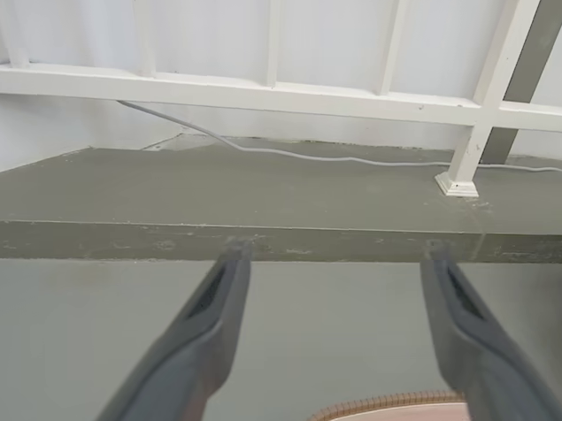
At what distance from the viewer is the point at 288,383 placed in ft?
1.842

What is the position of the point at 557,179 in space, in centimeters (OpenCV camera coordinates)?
(62.7, -7.2, 93.1)

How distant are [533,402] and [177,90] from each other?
2.334 feet

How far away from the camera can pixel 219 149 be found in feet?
3.035

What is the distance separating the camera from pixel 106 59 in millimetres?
822

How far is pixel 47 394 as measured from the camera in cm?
53.3

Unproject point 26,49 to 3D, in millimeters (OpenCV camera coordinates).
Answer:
(-394, -250, 713)

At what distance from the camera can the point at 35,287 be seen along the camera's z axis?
67.2 centimetres

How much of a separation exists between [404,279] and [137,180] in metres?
0.505

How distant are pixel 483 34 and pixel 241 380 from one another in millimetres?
866

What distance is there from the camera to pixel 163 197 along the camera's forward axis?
76.3cm

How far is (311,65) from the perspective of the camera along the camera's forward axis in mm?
947

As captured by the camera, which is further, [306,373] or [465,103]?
[465,103]

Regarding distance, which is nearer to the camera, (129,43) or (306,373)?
(306,373)

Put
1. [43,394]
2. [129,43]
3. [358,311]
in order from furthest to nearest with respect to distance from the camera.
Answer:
[129,43] > [358,311] > [43,394]

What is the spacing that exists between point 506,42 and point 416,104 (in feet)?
0.566

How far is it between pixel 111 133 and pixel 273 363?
0.576 metres

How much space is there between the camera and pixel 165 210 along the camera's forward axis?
733mm

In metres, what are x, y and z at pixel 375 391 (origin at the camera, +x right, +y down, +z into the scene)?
(0.127, 0.242, 0.556)

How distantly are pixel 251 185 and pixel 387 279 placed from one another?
300mm

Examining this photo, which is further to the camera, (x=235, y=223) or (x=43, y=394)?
(x=235, y=223)

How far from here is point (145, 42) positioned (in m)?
0.690

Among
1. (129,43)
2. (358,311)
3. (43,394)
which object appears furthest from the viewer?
(129,43)
